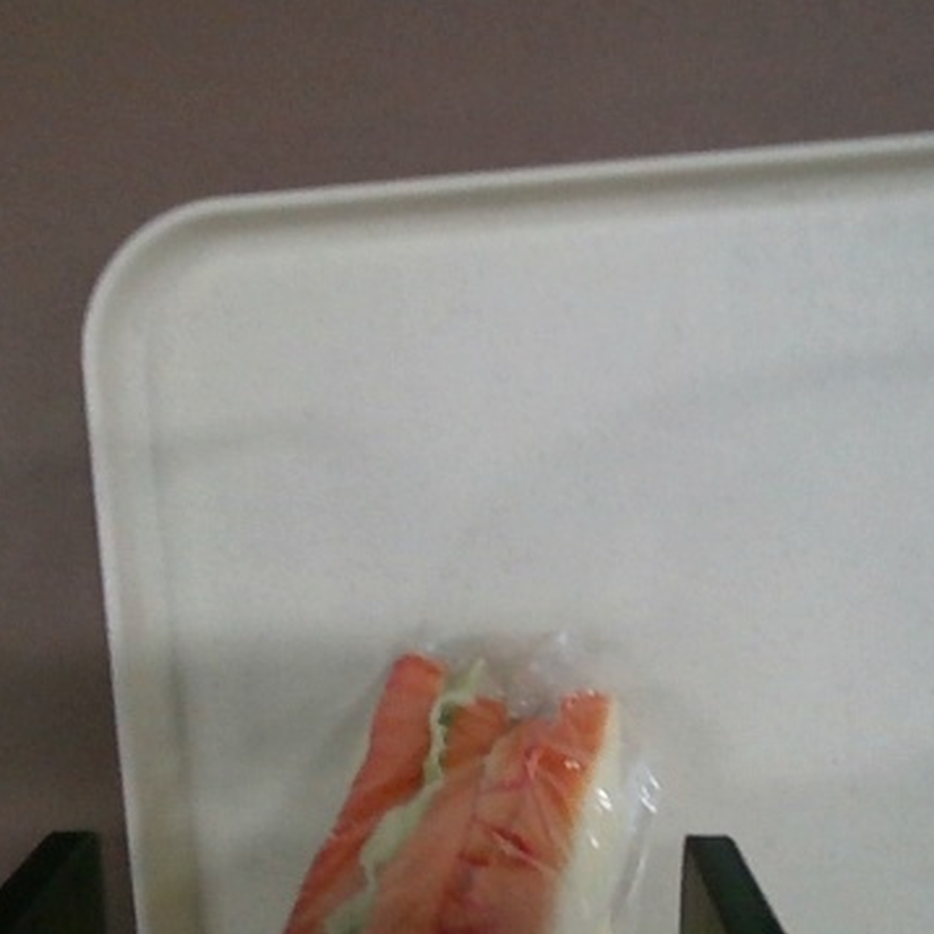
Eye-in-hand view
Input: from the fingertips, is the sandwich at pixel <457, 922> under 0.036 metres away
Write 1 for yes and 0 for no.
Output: 1
